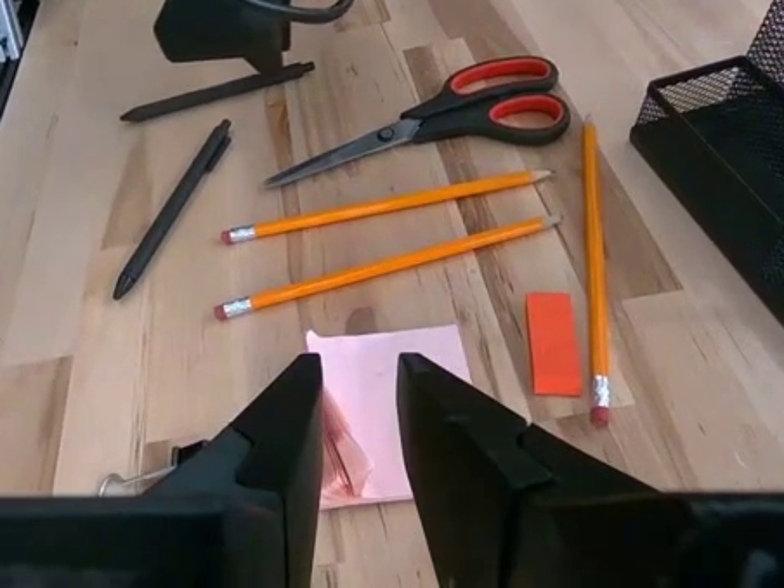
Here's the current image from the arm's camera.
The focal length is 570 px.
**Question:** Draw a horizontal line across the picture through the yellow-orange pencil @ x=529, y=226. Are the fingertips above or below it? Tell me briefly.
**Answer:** The fingertips appear below the yellow-orange pencil @ x=529, y=226 in the picture.

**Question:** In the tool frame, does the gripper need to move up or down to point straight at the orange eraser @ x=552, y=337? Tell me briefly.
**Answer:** It's down in the gripper's frame.

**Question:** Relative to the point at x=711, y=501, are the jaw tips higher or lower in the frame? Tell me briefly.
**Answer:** In the frame, the jaw tips appear higher than the point at x=711, y=501.

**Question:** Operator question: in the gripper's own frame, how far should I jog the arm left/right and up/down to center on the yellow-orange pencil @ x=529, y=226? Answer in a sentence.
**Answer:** It's 10.2 cm to the right and 2.3 cm down in the gripper's frame.

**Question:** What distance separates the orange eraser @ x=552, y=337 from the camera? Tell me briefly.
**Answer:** Its depth is about 25.8 cm.

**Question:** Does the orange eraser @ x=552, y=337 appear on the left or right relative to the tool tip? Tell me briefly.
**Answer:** For the orange eraser @ x=552, y=337, it's right.

